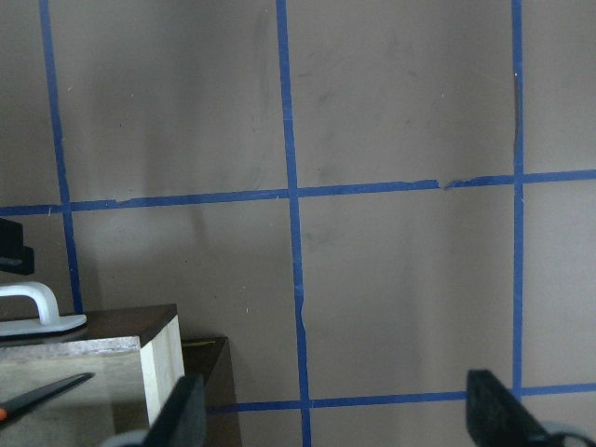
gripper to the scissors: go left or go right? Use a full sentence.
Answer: To reach the scissors, the hand has to go left.
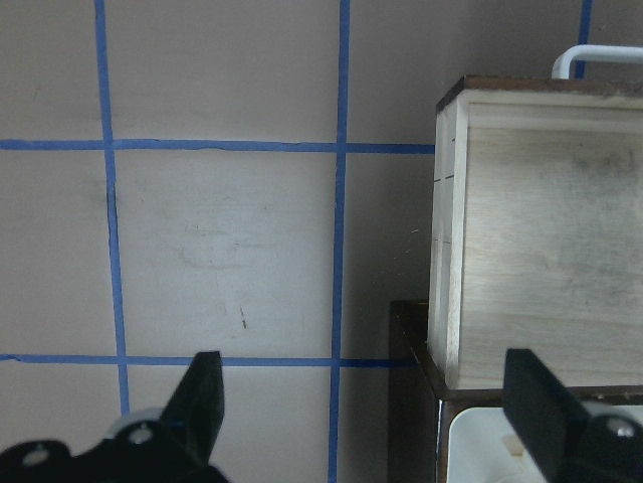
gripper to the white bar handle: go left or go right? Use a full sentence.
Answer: To reach the white bar handle, the hand has to go right.
